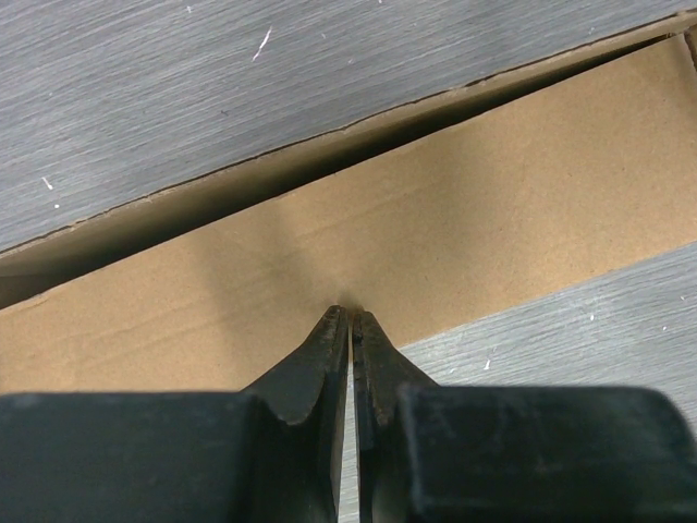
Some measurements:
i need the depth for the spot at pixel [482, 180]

Roughly 14.3 cm.

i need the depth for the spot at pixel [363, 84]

Roughly 31.7 cm.

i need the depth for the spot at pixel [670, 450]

Roughly 3.1 cm.

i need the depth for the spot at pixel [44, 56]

Roughly 33.3 cm.

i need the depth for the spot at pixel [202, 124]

Roughly 32.9 cm.

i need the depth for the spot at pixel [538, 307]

Roughly 32.4 cm.

